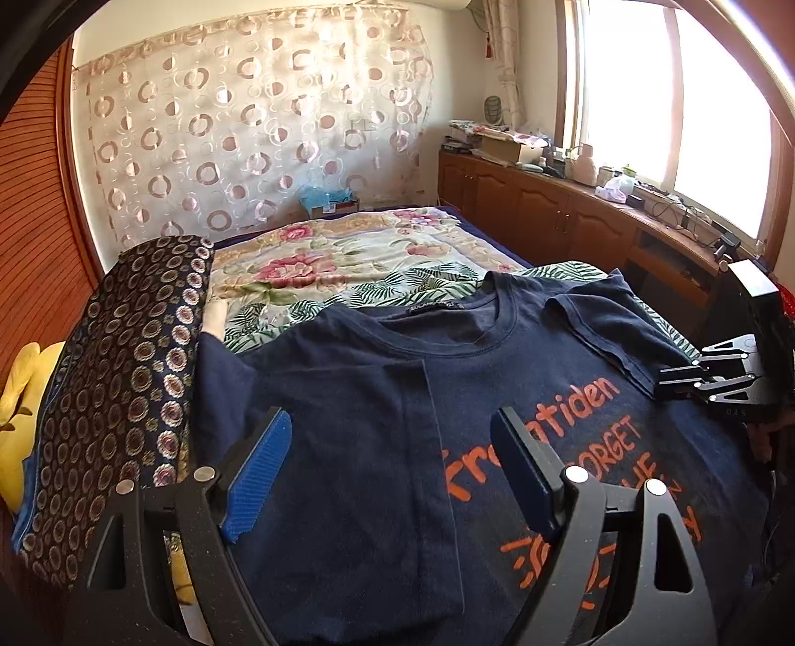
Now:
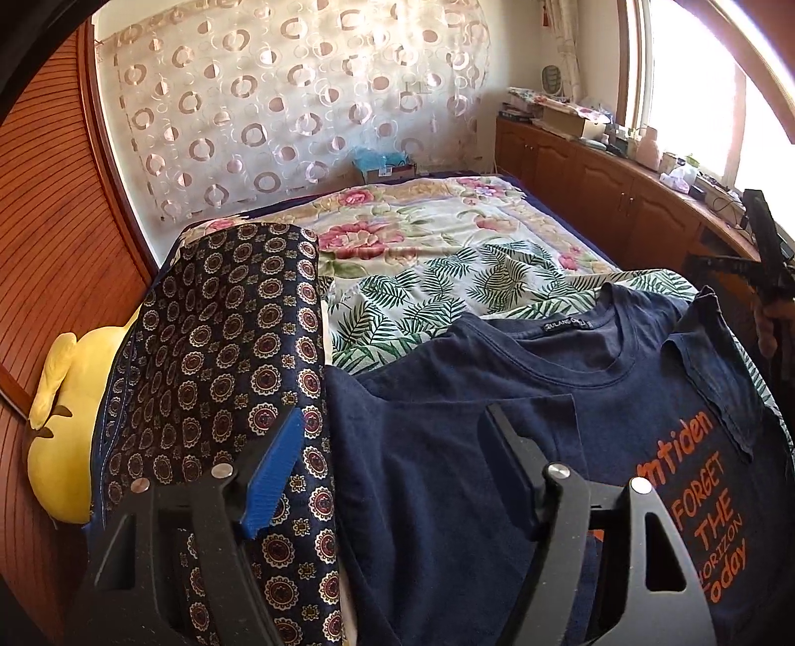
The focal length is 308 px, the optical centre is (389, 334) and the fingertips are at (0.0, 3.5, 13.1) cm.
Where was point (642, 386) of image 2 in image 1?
[518, 355]
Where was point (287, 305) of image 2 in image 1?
[171, 303]
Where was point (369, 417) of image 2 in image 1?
[238, 383]
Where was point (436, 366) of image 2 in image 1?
[299, 343]
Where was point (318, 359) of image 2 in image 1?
[191, 341]
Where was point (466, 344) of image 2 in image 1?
[327, 324]
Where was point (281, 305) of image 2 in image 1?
[168, 302]
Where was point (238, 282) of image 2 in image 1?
[145, 290]
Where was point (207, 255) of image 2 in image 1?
[128, 268]
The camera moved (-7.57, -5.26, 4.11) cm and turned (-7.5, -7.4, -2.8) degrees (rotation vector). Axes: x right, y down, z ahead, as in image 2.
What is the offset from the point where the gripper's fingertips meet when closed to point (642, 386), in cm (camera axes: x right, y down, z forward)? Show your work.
In image 1: (518, 355)
Lens distortion: too large to triangulate
Depth by eye ≈ 19.9 cm
Right of the camera ≈ 22.2 cm
Down from the camera ≈ 4.5 cm
From the fingertips = (right, down, depth) − fingertips = (22.2, 4.5, 19.9) − (0.0, 3.5, 13.1) = (22.2, 1.0, 6.8) cm
Would the fingertips close on that exact spot? no
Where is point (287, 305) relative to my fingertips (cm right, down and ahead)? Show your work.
In image 1: (171, 303)
Lens distortion: too large to triangulate
Depth by eye ≈ 16.2 cm
Right of the camera ≈ -5.6 cm
Down from the camera ≈ -1.6 cm
From the fingertips = (right, down, depth) − fingertips = (-5.6, -1.6, 16.2) − (0.0, 3.5, 13.1) = (-5.6, -5.1, 3.1) cm
Would the fingertips close on that exact spot? no
